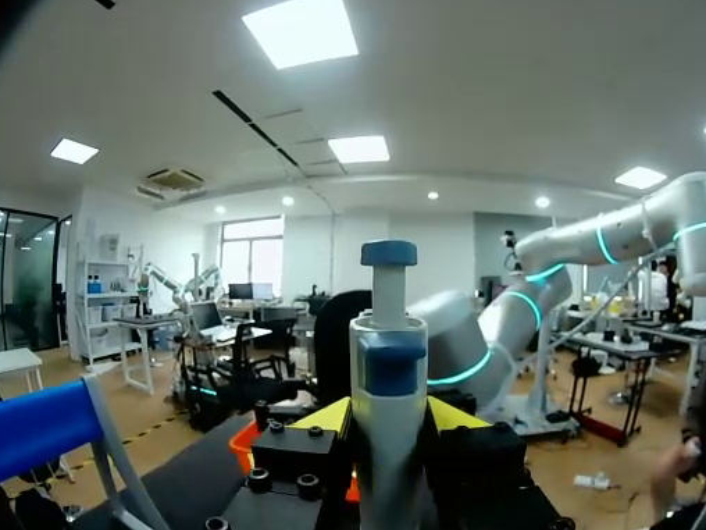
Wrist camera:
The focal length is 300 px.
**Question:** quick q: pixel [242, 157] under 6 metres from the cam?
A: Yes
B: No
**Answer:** A: Yes

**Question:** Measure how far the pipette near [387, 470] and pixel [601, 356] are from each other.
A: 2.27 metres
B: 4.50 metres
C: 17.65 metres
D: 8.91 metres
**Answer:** B: 4.50 metres

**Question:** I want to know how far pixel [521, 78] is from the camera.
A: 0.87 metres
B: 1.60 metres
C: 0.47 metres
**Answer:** B: 1.60 metres

